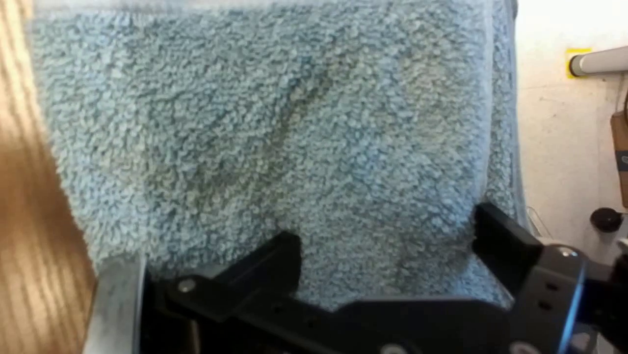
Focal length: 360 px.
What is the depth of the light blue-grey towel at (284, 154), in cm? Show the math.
Physical size ~ 17.4 cm
Endpoints: (54, 154), (516, 154)
Size in the image = 516 - 54 = 462 px
Distance = focal length * physical size / size in the image = 360 * 17.4 / 462 = 13.6 cm
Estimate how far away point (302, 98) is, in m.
0.134
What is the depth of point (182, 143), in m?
0.126
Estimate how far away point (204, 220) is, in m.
0.133
